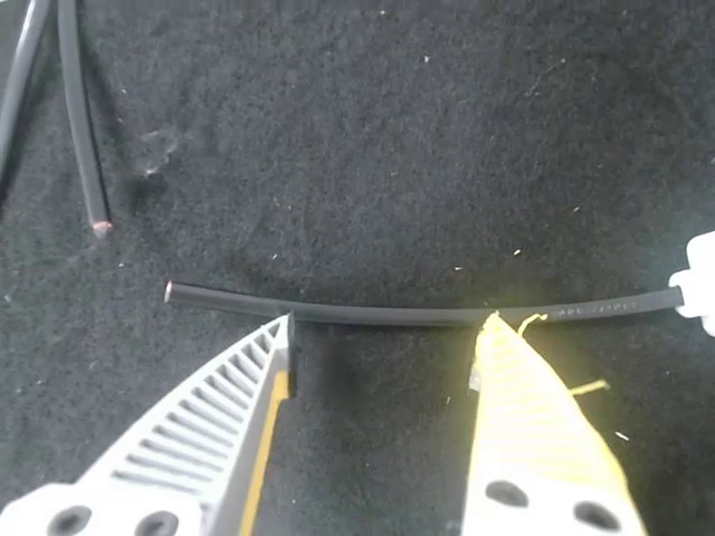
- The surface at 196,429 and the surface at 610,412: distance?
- approximately 107 mm
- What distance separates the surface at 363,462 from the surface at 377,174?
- approximately 77 mm
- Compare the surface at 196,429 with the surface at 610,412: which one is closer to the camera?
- the surface at 196,429
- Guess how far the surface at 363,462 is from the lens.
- approximately 136 mm
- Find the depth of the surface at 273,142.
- approximately 140 mm
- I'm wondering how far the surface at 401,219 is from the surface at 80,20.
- approximately 105 mm
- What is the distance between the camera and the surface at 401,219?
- approximately 138 mm
